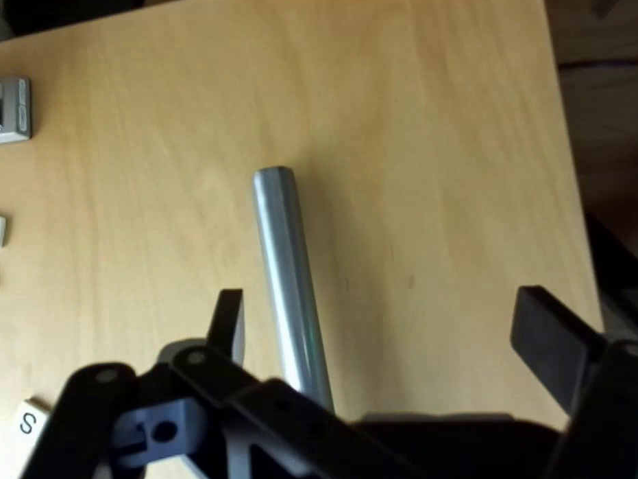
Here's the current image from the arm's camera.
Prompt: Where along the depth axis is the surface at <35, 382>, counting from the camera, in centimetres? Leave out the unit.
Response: 26.8

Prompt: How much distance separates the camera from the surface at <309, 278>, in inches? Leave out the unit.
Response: 9.3

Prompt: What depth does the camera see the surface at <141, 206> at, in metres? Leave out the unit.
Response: 0.270

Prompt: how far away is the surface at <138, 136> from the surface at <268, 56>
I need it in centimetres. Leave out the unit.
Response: 8.4

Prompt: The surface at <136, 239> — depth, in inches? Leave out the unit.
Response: 10.6

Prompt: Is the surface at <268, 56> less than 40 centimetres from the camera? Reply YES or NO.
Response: YES.

